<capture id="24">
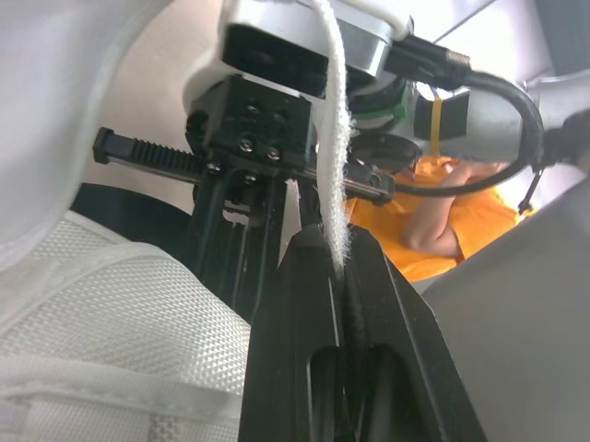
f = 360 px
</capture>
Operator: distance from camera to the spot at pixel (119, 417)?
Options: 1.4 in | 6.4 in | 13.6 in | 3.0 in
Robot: 3.0 in
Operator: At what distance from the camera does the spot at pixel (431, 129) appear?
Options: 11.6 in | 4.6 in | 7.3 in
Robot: 11.6 in
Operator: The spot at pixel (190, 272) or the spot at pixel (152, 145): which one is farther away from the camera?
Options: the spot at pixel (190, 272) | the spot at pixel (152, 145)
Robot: the spot at pixel (152, 145)
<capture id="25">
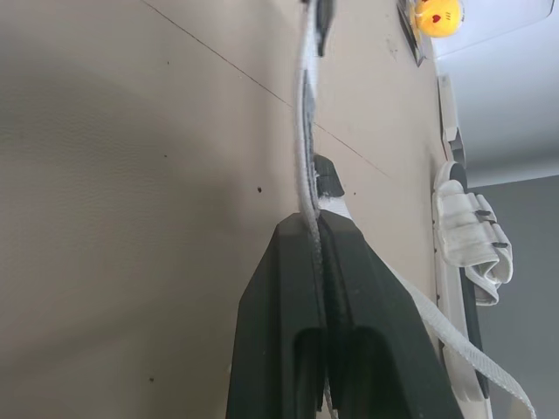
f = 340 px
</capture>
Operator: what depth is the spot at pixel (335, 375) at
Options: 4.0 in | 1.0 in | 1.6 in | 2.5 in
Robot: 2.5 in
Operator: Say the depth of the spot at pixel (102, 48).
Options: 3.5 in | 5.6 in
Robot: 3.5 in
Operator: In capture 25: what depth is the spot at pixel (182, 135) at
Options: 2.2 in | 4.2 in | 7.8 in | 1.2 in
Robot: 4.2 in
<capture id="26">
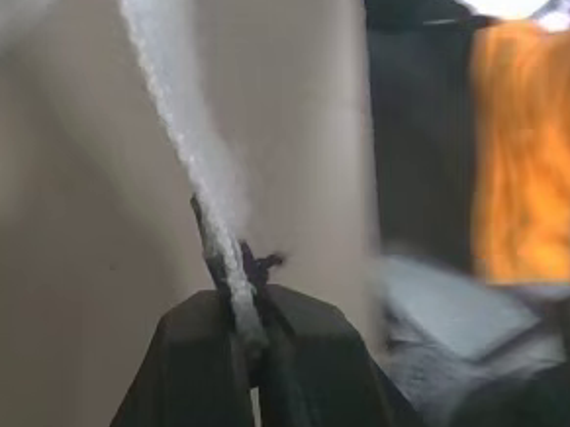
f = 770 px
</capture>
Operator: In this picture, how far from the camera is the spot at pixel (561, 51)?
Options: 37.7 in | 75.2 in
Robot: 37.7 in
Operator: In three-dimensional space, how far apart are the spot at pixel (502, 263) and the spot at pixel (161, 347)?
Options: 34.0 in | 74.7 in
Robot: 34.0 in
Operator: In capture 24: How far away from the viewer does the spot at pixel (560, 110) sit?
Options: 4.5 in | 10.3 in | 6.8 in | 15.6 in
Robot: 10.3 in
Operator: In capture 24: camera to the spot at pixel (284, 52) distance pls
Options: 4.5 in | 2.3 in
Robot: 4.5 in
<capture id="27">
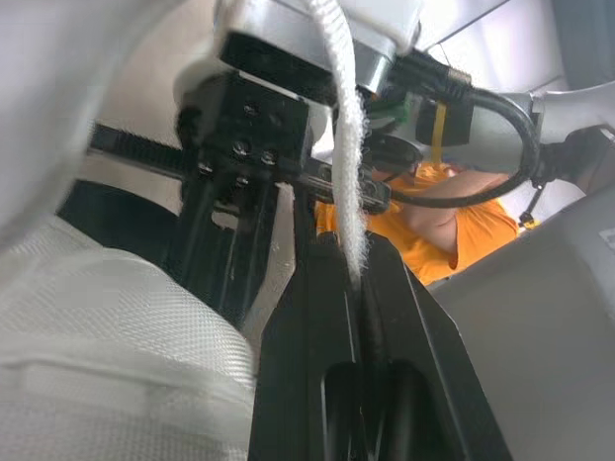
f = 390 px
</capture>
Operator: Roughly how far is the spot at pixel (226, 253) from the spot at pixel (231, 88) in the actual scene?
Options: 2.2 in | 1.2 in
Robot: 2.2 in
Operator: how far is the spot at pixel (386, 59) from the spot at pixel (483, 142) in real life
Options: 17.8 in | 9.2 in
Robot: 9.2 in
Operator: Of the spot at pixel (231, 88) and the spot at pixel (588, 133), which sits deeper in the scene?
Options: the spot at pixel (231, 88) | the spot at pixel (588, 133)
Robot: the spot at pixel (588, 133)
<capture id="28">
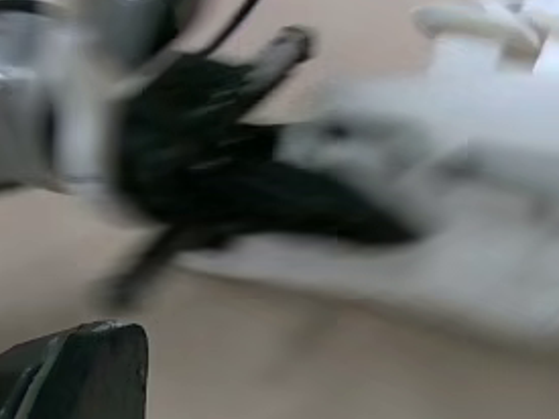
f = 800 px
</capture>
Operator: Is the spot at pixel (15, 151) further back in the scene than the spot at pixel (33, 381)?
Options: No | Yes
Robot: Yes
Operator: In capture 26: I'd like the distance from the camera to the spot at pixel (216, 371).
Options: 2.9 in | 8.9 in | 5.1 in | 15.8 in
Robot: 2.9 in
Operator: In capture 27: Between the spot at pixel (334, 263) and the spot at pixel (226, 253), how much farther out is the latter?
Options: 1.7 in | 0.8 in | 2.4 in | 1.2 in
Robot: 2.4 in
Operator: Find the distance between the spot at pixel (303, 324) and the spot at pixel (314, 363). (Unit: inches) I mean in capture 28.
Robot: 0.7 in.
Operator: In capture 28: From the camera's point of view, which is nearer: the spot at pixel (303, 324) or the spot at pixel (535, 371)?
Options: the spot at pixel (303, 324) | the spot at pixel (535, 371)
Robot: the spot at pixel (535, 371)
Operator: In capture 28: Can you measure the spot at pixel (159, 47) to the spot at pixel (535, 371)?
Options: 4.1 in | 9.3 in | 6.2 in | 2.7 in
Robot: 6.2 in
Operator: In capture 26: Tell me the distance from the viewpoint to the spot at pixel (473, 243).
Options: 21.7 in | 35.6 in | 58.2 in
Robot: 35.6 in
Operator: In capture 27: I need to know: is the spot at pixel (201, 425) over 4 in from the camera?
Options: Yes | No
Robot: No
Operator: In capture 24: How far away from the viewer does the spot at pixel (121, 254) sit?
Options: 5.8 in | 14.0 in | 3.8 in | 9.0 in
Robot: 3.8 in
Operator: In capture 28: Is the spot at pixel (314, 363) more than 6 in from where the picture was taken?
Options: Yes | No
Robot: Yes
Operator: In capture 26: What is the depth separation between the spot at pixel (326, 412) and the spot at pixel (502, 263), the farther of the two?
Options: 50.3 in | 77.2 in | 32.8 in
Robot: 32.8 in
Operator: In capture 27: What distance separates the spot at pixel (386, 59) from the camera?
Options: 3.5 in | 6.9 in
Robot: 3.5 in
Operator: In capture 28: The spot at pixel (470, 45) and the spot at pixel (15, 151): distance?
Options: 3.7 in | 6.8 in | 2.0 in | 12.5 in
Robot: 6.8 in
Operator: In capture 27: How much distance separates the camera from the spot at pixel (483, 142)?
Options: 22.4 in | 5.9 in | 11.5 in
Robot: 11.5 in
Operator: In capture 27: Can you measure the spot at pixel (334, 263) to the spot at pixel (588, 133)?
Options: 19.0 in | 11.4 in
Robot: 11.4 in
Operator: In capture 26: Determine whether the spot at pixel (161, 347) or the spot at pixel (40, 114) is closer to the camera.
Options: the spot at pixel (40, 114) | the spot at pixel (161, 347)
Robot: the spot at pixel (161, 347)
